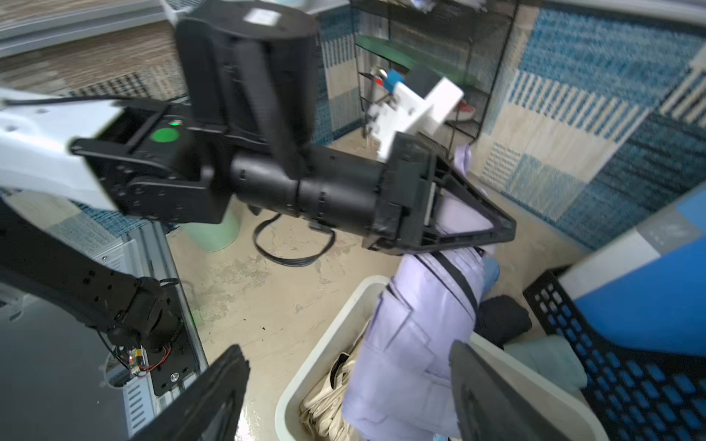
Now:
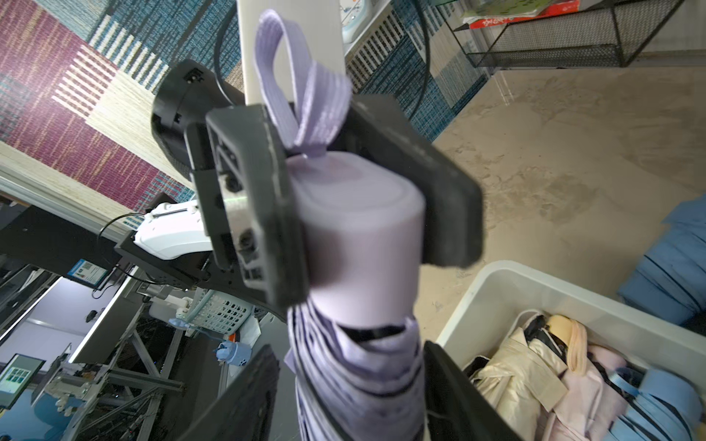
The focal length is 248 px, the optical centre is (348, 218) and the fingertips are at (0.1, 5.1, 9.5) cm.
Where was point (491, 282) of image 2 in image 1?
[367, 291]
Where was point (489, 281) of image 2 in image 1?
[366, 290]
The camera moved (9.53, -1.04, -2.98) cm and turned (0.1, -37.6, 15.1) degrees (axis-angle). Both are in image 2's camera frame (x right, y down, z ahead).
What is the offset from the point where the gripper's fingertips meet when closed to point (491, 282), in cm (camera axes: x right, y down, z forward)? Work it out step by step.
In image 1: (367, 291)
Lens distortion: small
With the camera's turn undone = (367, 291) rotated by (-0.1, 37.6, -15.1) degrees = (599, 281)
Disparity in x = 599 - 491 = 108 px
Pixels from centre = 599 - 348 = 251 px
Depth = (focal length · move right - pixels from centre · move ahead) / disparity = (248 · 9.53 - 251 · (-2.98)) / 108 = (2363.44 - (-747.98)) / 108 = 3111.42 / 108 = 28.8 cm
Right of the camera ≈ 16.6 cm
Down from the camera ≈ 7.0 cm
From the fingertips = (right, down, depth) - fingertips = (16.6, 7.0, 28.8) - (0.1, 5.1, 9.5) = (16.5, 1.9, 19.3) cm
Would closing now pinch that exact spot? no
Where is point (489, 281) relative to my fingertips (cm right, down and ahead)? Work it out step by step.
In image 1: (366, 290)
Lens distortion: small
With the camera's turn undone = (366, 290) rotated by (-0.1, 37.6, -15.1) degrees = (597, 280)
Disparity in x = 597 - 489 = 108 px
Pixels from centre = 597 - 348 = 249 px
Depth = (focal length · move right - pixels from centre · move ahead) / disparity = (248 · 9.53 - 249 · (-2.98)) / 108 = (2363.44 - (-742.02)) / 108 = 3105.46 / 108 = 28.8 cm
Right of the camera ≈ 16.4 cm
Down from the camera ≈ 6.8 cm
From the fingertips = (right, down, depth) - fingertips = (16.4, 6.8, 28.8) - (0.1, 5.1, 9.5) = (16.3, 1.7, 19.3) cm
Would closing now pinch that exact spot? no
